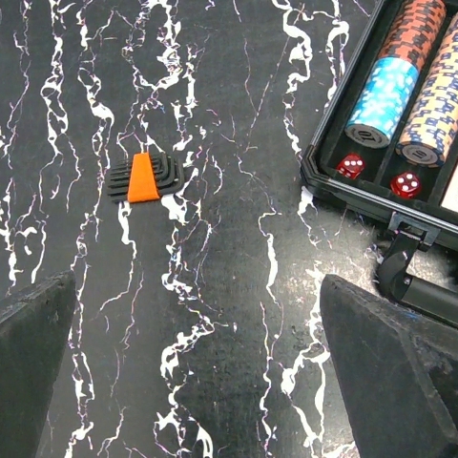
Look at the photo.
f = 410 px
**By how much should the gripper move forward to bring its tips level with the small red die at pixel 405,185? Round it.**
17 cm

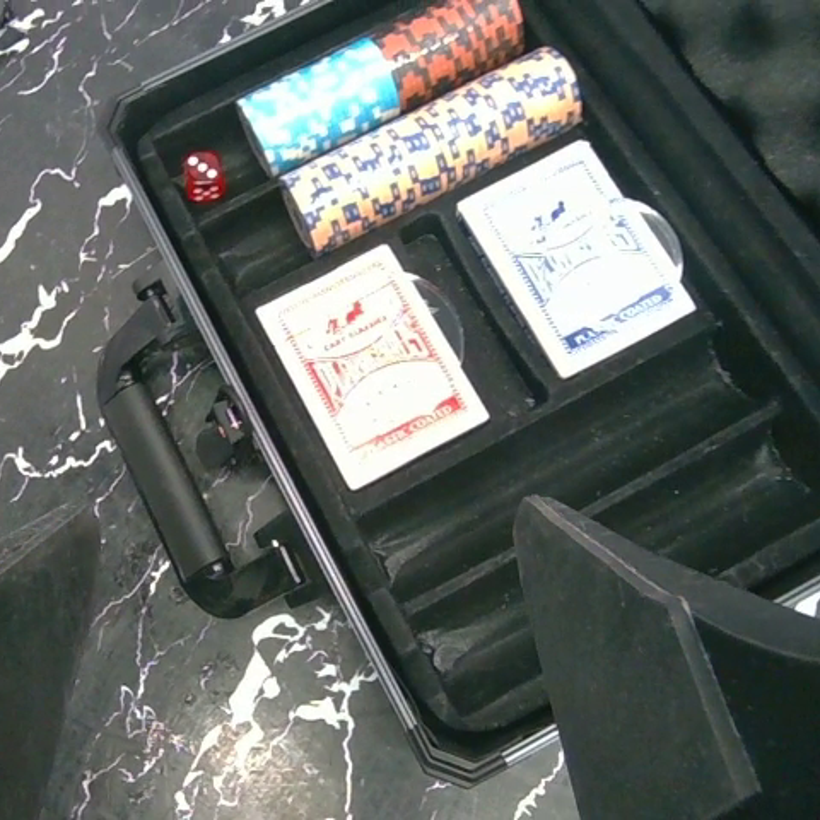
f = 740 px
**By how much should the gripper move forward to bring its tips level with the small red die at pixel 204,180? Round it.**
23 cm

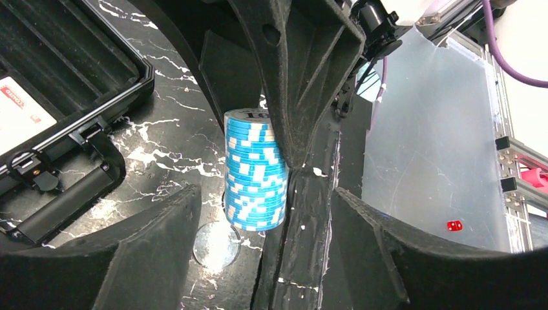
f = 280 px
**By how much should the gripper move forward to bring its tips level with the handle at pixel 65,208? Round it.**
6 cm

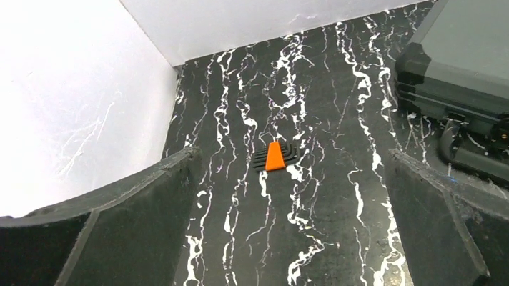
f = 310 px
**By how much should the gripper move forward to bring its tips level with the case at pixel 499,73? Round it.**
20 cm

